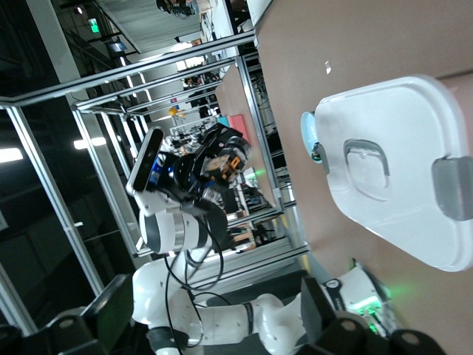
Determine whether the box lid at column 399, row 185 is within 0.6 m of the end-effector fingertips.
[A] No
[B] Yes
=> B
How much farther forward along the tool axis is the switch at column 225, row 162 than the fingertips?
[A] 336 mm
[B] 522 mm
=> A
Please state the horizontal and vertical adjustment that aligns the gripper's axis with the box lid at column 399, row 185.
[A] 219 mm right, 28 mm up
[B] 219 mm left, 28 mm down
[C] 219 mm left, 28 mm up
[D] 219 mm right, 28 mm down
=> A
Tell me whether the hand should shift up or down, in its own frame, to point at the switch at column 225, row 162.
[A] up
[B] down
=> A
